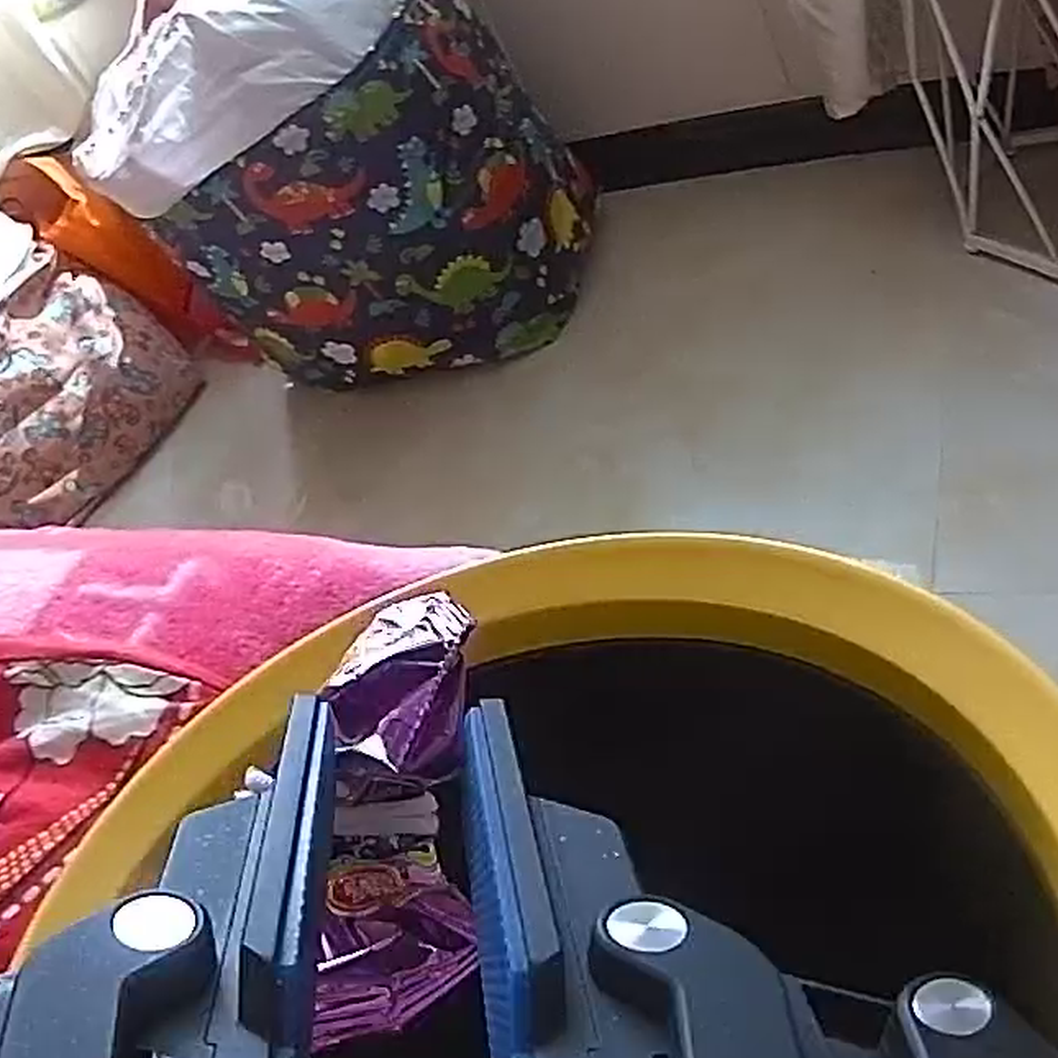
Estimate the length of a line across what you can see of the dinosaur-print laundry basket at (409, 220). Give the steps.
Real size ≈ 49.0 cm
Edges: (193, 273), (505, 61)
Size in pixels = √((505 - 193)² + (273 - 61)²) = 377 px
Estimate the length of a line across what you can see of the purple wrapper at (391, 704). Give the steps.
Real size ≈ 2.9 cm
Edges: (381, 800), (404, 599)
Size in pixels = √((404 - 381)² + (800 - 599)²) = 202 px
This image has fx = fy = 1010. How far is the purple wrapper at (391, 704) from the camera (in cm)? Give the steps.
Distance from the camera = focal length × real size / size in pixels = 1010 × 2.9 / 202 = 14.5 cm
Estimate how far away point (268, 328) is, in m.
1.35
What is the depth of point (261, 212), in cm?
115.9
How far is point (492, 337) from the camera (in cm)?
126.9
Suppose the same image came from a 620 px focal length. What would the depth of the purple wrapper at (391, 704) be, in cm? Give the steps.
Distance from the camera = focal length × real size / size in pixels = 620 × 2.9 / 202 = 8.9 cm
